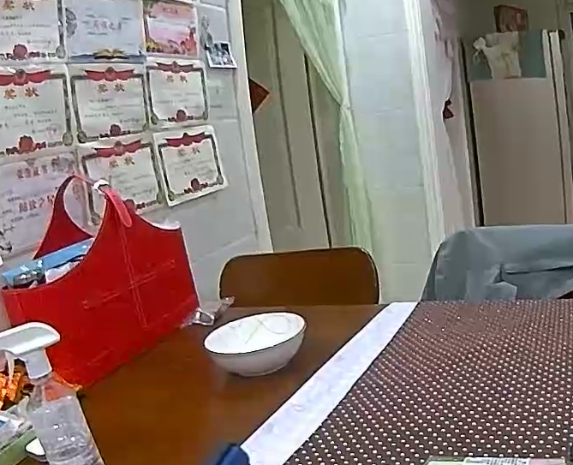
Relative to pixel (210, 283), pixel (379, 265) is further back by 1.08 metres.
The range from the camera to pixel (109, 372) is 0.95 metres.
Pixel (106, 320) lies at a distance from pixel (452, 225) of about 2.18 metres.
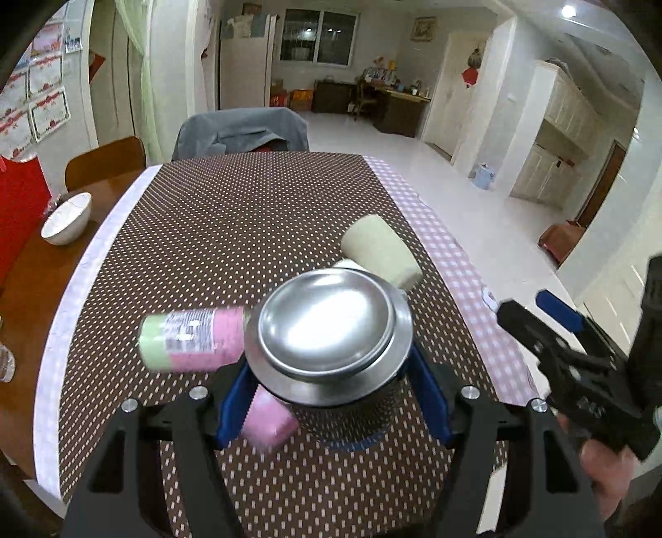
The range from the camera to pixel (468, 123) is 2.51 metres.
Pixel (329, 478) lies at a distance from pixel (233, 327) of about 0.18 metres.
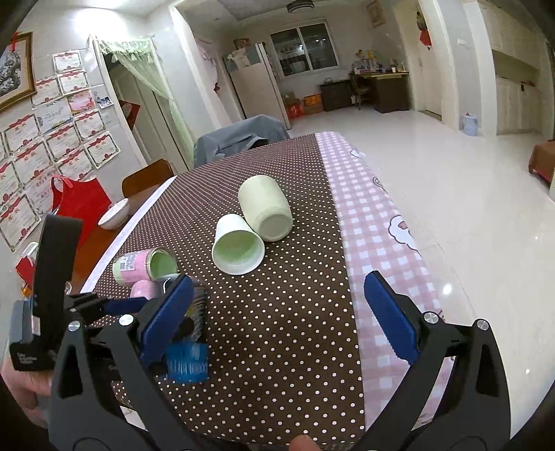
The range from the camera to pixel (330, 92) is 3.94 metres.
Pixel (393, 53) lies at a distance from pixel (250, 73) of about 2.73 metres.
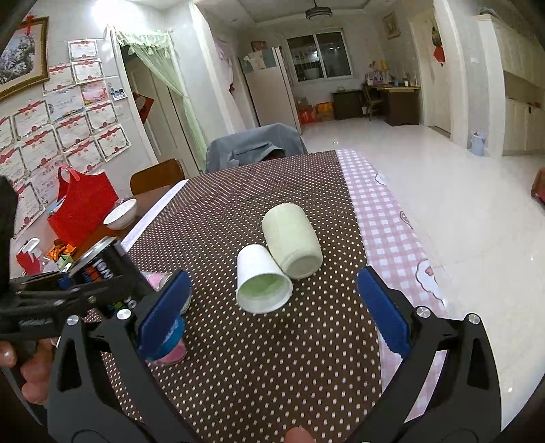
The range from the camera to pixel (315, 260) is 0.28 metres.
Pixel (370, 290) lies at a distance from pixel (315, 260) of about 0.19 metres.
